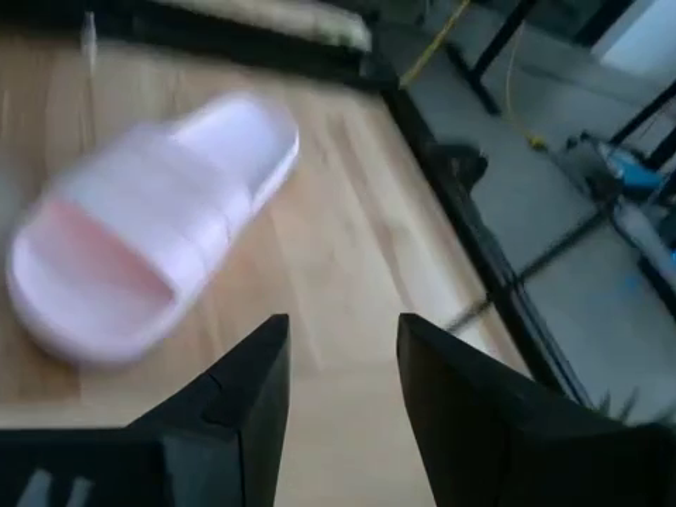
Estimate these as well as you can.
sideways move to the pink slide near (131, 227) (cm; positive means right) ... -10.2
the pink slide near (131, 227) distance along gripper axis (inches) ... 5.1
